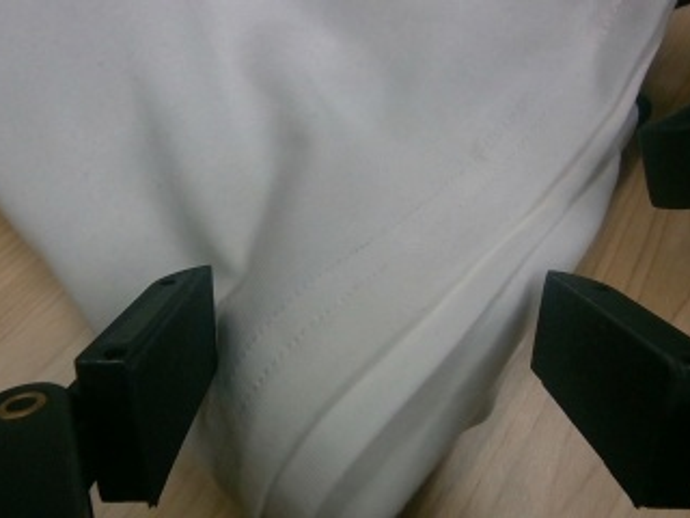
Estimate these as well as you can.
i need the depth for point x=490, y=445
12.0 centimetres, roughly.
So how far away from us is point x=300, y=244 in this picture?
Roughly 10.4 centimetres from the viewpoint.
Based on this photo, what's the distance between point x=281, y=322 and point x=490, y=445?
Around 6.5 centimetres.
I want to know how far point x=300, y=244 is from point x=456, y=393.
Around 4.5 centimetres.
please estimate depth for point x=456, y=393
Point x=456, y=393 sits about 9.3 centimetres away.
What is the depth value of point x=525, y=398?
12.6 centimetres, roughly.
